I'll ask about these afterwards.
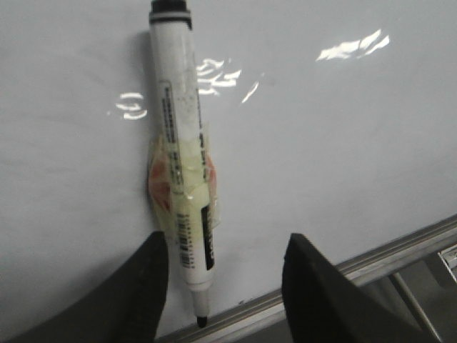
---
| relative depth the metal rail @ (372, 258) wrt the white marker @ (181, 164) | 7.4 cm |
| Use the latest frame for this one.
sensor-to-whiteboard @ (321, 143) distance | 18.9 cm |
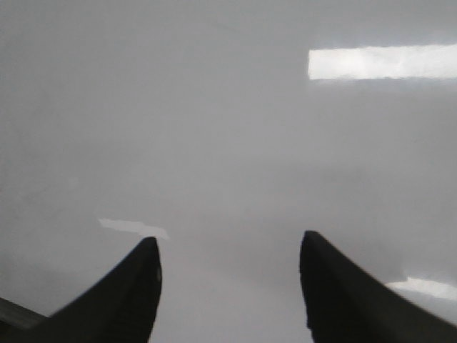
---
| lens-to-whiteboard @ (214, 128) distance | 32.2 cm |
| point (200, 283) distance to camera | 32.4 cm |
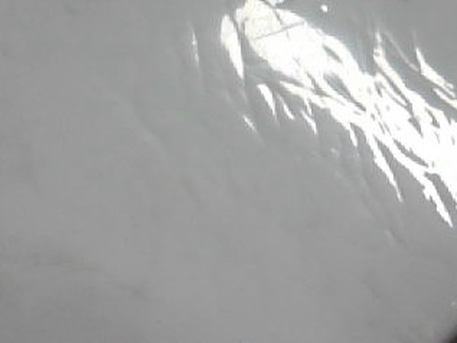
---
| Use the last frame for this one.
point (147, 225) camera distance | 18.7 cm |
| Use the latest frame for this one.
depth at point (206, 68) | 20.1 cm |
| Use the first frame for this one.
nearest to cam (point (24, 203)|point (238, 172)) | Point (24, 203) |
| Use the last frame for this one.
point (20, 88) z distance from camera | 18.2 cm |
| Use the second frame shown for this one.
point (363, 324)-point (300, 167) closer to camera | Point (363, 324) |
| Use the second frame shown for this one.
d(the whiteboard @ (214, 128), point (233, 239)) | 10.3 cm |
